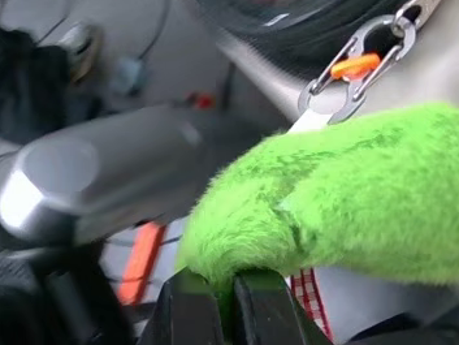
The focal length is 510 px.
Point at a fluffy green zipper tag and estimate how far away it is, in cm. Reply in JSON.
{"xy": [369, 194], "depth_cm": 8.0}
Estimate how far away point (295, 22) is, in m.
0.158
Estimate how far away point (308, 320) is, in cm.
7.4
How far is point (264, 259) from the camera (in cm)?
8.1
